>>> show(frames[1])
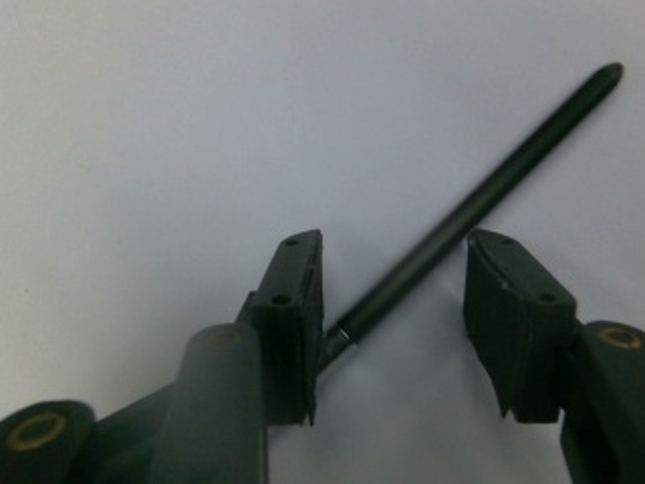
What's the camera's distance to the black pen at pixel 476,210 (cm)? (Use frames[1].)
10.9 cm.
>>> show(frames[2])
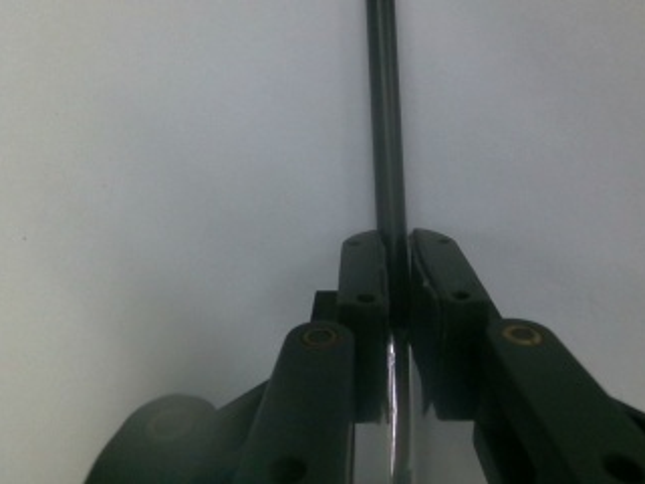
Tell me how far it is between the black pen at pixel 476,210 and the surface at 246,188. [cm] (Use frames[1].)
6.0 cm.
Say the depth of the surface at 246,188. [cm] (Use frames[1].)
11.7 cm.
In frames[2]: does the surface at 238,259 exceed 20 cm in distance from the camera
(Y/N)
N.
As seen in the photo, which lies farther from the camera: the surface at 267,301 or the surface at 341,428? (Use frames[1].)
The surface at 341,428.
